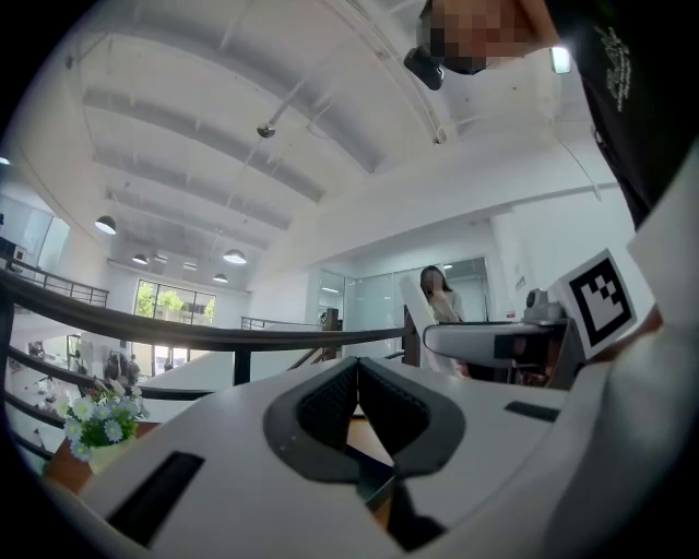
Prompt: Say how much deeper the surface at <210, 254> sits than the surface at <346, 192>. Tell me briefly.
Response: 1.74 m behind.

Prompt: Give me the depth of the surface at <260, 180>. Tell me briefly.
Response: Depth: 2.86 m.

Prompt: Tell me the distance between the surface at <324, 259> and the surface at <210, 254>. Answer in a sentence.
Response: I'd say 4.85 m.

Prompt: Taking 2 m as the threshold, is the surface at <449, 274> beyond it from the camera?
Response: yes

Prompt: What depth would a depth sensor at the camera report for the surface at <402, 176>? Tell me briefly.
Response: Approximately 2.17 m.

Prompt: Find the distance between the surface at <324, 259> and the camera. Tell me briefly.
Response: Depth: 2.98 m.

